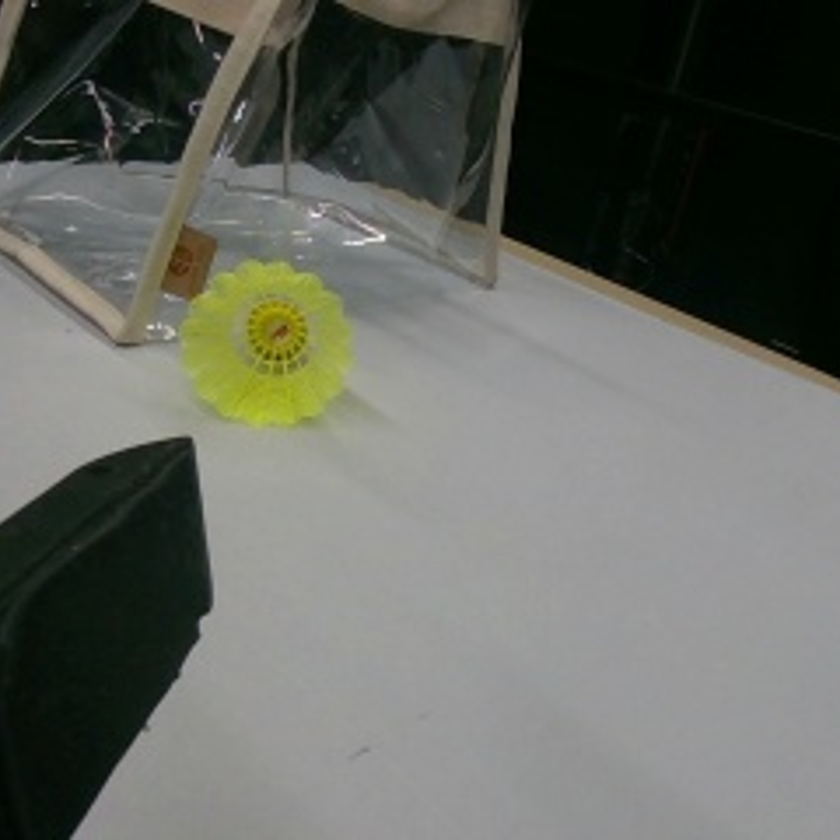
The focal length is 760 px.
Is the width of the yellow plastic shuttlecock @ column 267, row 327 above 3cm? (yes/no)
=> yes
